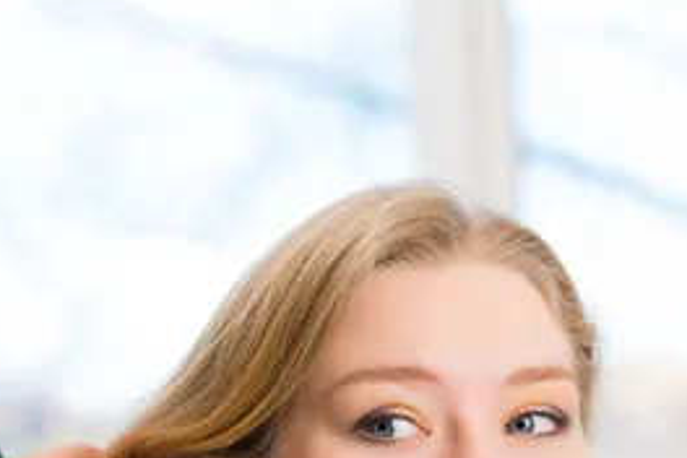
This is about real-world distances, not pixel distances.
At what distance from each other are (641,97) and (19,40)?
0.93 meters

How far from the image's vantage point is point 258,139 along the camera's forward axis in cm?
328

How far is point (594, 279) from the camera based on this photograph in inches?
124

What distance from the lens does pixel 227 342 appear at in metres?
1.61

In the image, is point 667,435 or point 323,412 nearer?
point 323,412

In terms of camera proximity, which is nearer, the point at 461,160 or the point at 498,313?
the point at 498,313

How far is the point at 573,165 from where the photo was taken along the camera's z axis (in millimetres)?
3158

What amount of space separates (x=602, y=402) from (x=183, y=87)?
785 millimetres

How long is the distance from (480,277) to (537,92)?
1618 millimetres

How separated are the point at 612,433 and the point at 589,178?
14.4 inches

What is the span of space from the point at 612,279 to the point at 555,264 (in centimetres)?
145

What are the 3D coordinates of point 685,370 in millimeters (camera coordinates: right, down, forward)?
(485, 201, 3106)

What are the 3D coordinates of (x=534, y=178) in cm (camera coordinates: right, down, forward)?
(28, -7, 317)

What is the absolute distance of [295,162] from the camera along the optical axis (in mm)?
3270

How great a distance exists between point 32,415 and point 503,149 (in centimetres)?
81

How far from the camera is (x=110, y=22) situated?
3308 millimetres

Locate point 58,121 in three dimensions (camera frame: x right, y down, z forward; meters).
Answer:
(-0.43, -0.16, 3.30)

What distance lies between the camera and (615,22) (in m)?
3.18

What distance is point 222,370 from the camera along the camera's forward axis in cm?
161

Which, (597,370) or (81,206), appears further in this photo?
(81,206)

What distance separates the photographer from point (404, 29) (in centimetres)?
324
